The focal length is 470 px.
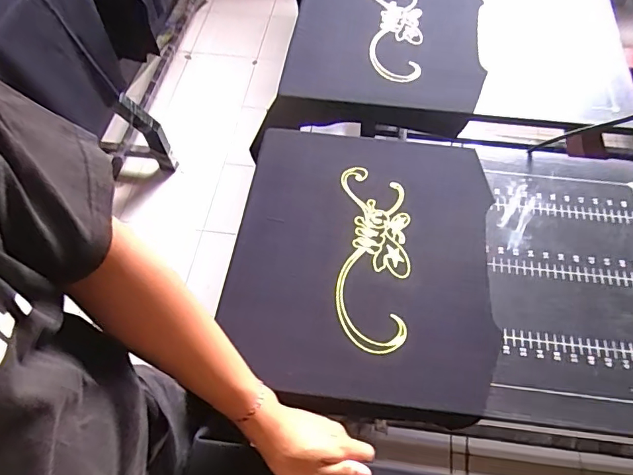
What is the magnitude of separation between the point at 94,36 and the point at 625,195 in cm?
123.1

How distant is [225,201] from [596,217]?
155.3 centimetres

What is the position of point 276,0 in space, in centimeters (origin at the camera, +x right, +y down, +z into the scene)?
(-21.7, -131.9, 261.5)

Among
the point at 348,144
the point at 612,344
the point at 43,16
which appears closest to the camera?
the point at 612,344

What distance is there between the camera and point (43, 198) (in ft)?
1.073

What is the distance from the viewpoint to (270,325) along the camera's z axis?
0.616 meters

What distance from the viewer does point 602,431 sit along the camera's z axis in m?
0.508

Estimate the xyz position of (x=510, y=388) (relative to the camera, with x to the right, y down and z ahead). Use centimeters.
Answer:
(22.7, 17.6, 53.4)

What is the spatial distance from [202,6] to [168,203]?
1269 mm

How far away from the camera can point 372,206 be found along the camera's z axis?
677 mm

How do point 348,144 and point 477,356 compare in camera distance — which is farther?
point 348,144

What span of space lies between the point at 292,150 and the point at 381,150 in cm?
14.4

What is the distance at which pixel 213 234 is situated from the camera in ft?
5.825

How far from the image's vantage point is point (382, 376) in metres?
0.544

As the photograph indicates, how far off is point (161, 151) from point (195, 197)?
0.229m

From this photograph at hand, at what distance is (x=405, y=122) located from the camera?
0.801 meters

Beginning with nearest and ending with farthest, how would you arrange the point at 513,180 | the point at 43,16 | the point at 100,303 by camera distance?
the point at 100,303 → the point at 513,180 → the point at 43,16

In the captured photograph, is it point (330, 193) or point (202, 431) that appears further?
point (330, 193)

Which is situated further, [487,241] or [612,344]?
[487,241]

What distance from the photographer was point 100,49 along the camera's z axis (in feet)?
4.027

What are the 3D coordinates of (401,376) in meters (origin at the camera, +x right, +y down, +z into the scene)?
(0.100, 0.163, 0.545)

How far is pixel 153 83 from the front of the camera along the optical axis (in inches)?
84.51

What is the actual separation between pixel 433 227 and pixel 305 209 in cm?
18.9
